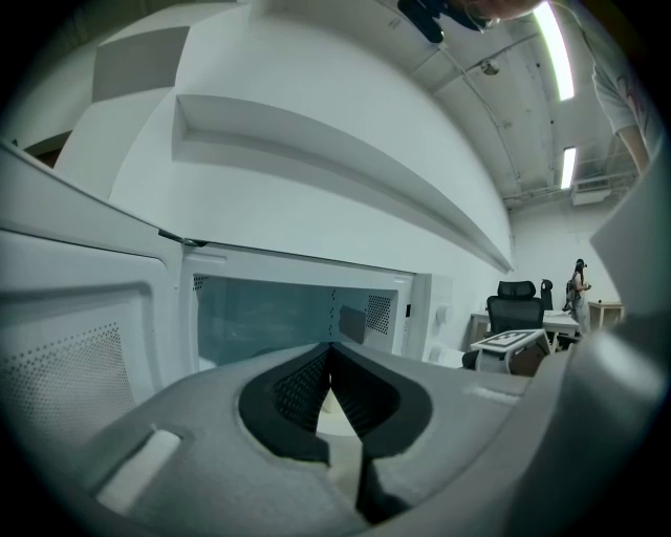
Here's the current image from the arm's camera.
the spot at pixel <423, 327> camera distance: 9.6 inches.
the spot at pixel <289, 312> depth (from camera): 16.8 inches.
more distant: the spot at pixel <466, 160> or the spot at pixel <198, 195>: The spot at pixel <466, 160>.
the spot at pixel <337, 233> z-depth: 23.7 inches.
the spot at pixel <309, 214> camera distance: 21.8 inches.
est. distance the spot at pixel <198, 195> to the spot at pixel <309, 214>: 15.0 inches.
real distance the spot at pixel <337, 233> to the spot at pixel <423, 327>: 17.7 inches.
